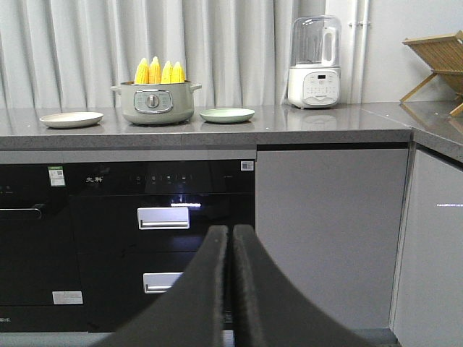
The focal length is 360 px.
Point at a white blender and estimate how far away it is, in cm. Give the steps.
Pixel: (314, 65)
Opposite edges: (313, 16), (313, 108)
Apparent span = 108 - 16 = 92 px
Real span: about 36.3 cm
Distance from the camera = focal length * real span / apparent span = 360 * 36.3 / 92 = 142.0 cm
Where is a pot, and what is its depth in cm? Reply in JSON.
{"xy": [155, 104], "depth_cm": 112.1}
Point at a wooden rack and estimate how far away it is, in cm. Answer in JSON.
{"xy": [437, 62], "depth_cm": 146.0}
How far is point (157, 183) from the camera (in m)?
1.120
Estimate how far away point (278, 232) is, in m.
1.163
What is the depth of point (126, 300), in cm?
124.2
